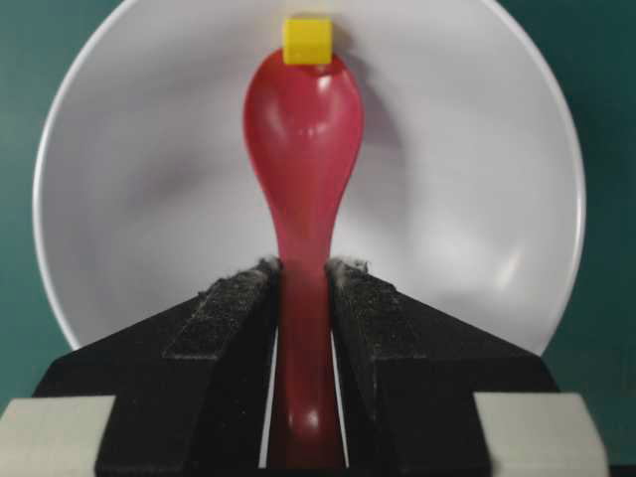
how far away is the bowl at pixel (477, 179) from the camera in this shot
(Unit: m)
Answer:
Approximately 0.208m
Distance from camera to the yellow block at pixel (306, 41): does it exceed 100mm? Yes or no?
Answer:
Yes
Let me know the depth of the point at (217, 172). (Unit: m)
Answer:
Approximately 0.230m
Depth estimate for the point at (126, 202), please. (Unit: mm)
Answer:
Approximately 208mm
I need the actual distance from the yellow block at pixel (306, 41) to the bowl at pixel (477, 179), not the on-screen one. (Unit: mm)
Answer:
Approximately 70mm
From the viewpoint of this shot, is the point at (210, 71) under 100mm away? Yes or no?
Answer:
No
